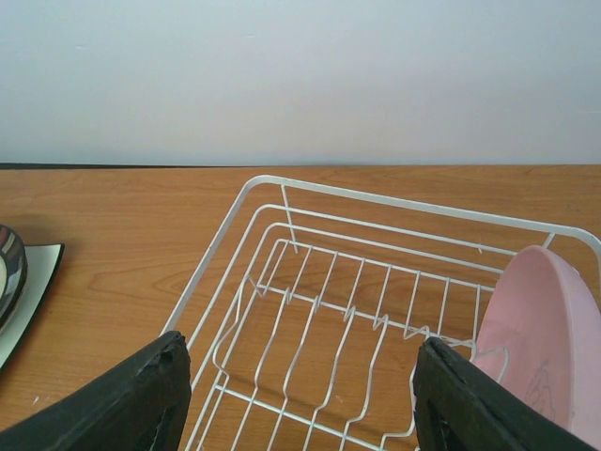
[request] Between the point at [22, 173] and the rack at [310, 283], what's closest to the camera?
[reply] rack at [310, 283]
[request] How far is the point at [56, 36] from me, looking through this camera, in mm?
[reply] 433
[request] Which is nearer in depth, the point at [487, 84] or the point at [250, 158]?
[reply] point at [487, 84]
